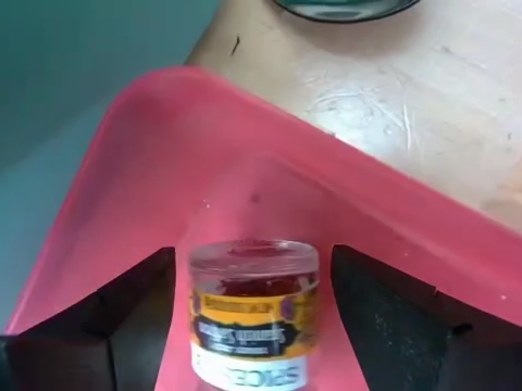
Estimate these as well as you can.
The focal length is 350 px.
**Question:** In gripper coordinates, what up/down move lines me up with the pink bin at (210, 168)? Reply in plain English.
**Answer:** The gripper's vertical error to the pink bin at (210, 168), expressed in its own frame, is 0.8 inches up.

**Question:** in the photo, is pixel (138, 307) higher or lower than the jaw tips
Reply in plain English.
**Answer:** In the photo, pixel (138, 307) appears lower than the jaw tips.

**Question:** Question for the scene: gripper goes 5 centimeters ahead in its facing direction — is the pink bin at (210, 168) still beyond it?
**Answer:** No.

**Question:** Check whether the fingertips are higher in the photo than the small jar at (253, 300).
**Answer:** Yes.

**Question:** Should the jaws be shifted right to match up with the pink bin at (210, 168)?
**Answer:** No.

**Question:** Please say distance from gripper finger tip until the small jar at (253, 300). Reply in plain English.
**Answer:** The straight-line distance between the gripper tips and the small jar at (253, 300) is 0.7 inches.

